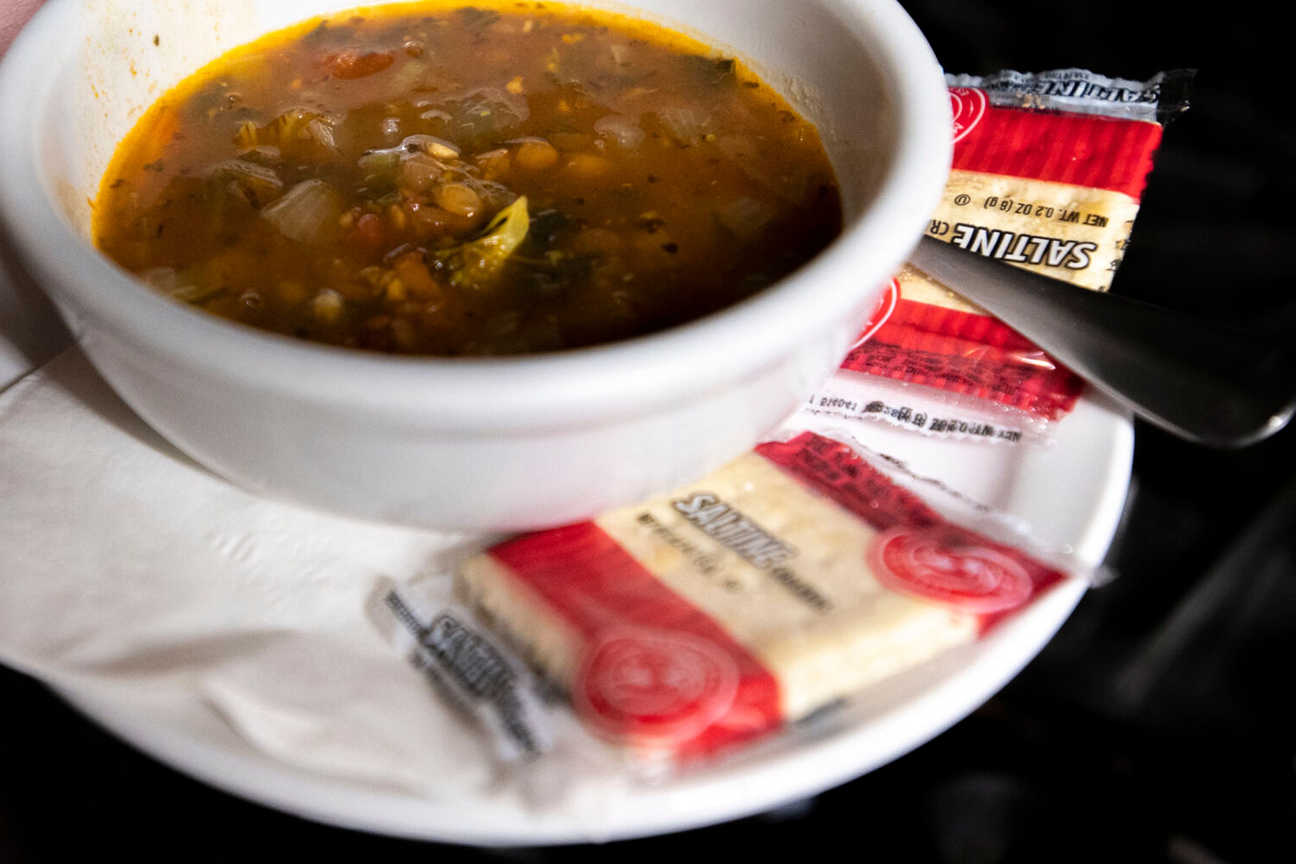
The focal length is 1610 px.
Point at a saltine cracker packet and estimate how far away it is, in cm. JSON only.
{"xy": [715, 602], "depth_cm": 21.7}
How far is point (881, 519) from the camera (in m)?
0.232
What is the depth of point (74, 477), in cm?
23.7
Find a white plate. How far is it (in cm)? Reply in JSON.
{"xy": [706, 793], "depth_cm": 19.6}
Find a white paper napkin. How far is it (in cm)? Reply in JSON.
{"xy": [157, 584], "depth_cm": 22.0}
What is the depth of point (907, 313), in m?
0.283
